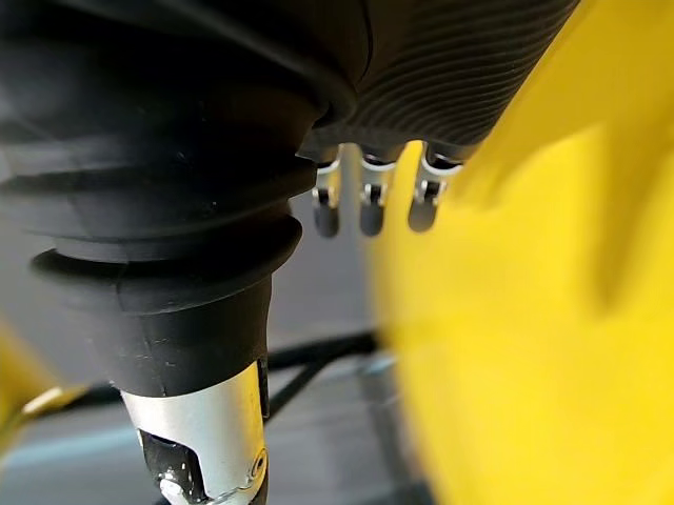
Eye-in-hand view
Identify whichever of point (626, 153) and point (110, 365) lies farther from the camera.
[A] point (110, 365)
[B] point (626, 153)
-> B
how far away is point (191, 225) from the camera in this shot
[A] 5 cm
[B] 11 cm
-> A
Can you measure point (191, 225) to point (626, 153)?
[A] 58 cm
[B] 7 cm
[C] 29 cm
[D] 15 cm
-> D
